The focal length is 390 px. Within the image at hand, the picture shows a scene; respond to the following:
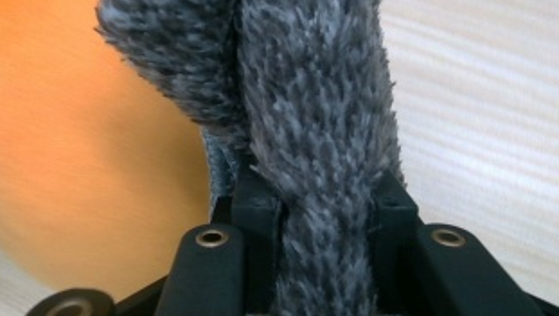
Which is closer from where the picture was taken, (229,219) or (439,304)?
(439,304)

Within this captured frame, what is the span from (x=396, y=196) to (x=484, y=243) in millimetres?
129

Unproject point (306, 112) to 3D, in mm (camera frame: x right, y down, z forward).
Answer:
(5, -9, 73)

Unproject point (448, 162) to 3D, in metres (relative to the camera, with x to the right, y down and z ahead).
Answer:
(0.084, 0.002, 0.196)

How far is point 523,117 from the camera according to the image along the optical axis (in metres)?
0.205

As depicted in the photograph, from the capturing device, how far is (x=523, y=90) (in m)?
0.211

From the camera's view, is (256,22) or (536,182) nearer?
(256,22)

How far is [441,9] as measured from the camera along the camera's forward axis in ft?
0.757

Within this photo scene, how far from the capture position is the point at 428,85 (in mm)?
212

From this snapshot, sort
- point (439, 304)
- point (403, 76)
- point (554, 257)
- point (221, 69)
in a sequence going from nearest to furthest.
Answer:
point (439, 304) < point (221, 69) < point (554, 257) < point (403, 76)

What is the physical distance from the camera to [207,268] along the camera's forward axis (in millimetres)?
64

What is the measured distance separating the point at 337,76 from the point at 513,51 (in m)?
0.196

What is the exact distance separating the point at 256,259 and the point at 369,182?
2.7cm

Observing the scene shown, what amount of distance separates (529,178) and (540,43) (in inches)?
3.32

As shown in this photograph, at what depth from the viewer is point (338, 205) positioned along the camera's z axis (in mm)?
76

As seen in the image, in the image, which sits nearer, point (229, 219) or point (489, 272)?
point (489, 272)

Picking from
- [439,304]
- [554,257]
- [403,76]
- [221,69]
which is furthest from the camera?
[403,76]

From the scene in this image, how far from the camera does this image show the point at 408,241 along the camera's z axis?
0.075m

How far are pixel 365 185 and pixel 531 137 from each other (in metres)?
0.167

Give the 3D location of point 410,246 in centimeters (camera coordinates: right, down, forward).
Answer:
(2.5, 1.7, 7.4)

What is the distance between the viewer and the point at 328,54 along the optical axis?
71 millimetres

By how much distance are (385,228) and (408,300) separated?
14 millimetres

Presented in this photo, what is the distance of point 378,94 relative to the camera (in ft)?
0.254
